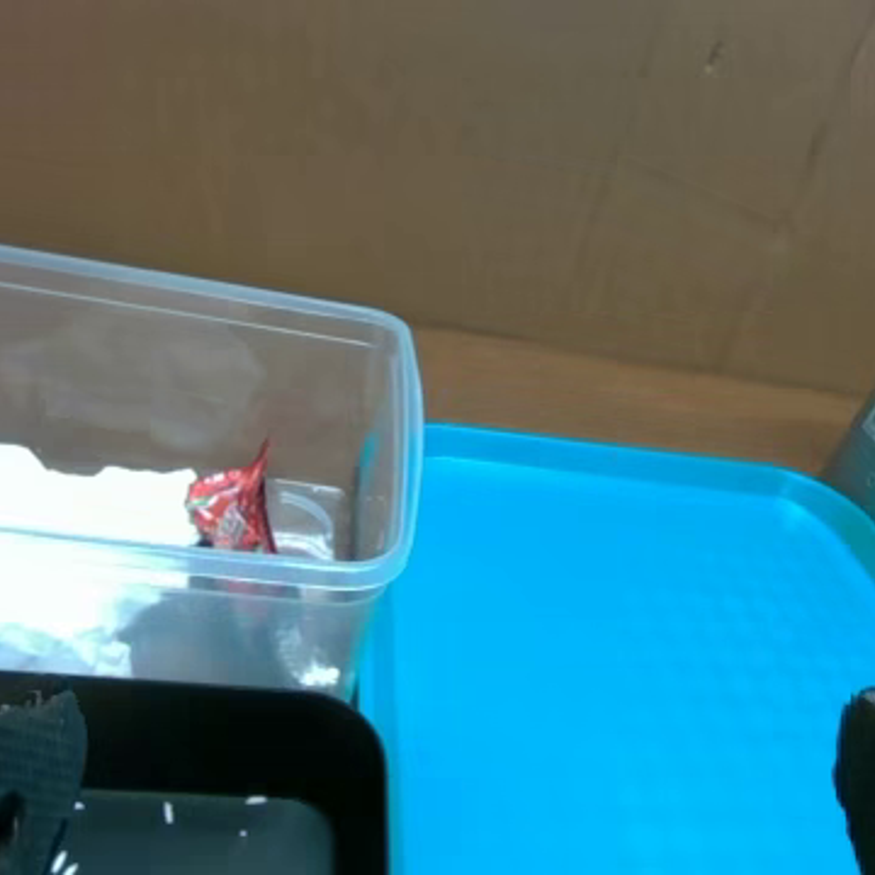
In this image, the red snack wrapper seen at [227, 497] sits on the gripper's left.
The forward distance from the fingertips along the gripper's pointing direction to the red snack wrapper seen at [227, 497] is twenty-five centimetres.
